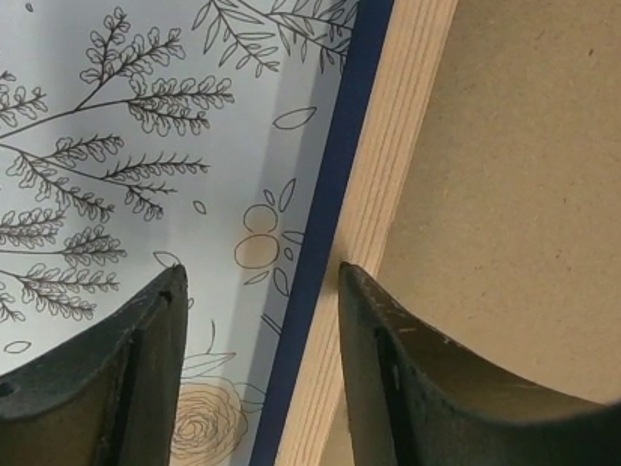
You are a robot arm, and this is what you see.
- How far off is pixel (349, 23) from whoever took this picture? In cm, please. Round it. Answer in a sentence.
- Relative to the camera, pixel (349, 23) sits at a depth of 14 cm.
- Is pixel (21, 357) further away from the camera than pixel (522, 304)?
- nope
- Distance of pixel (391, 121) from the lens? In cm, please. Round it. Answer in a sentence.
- The range from the camera to pixel (391, 121) is 14 cm.
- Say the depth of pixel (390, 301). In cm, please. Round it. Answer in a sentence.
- From where the picture was taken, pixel (390, 301) is about 12 cm away.
